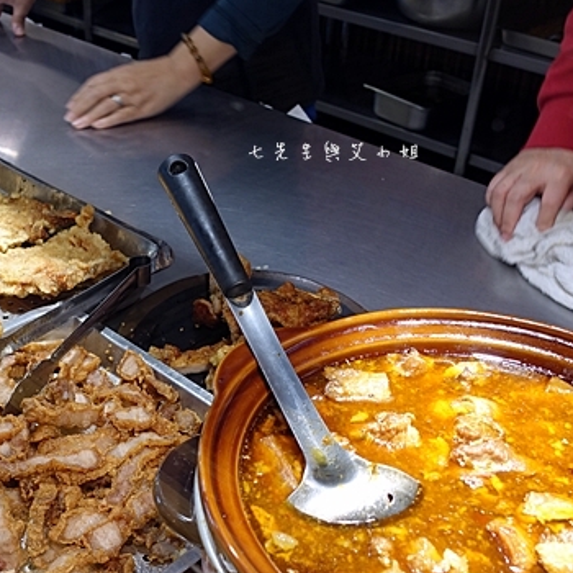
Checking: how far is the white cloth rag from my camera right now (cm)? Just the number.

116.8

How far away does the metal tongs at x=38, y=329 sit from the point where this was shot (cm)? Just the number.

110.1

How much is the distance from the white cloth rag at x=570, y=264 to the metal tongs at x=38, y=329 (cm)? Just the number.

53.1

Estimate the camera's range to the metal ladle in pot at x=323, y=459. Report lengths in cm. Just the number.

77.9

